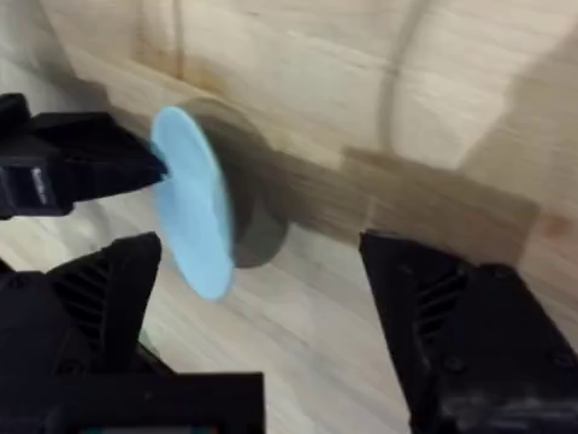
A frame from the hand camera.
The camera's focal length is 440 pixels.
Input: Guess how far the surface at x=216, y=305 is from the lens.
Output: 33.1 centimeters
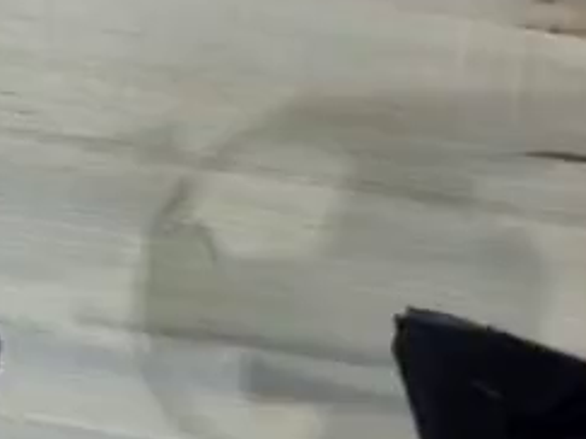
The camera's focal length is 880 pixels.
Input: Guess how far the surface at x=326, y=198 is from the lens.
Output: 45.3 centimeters
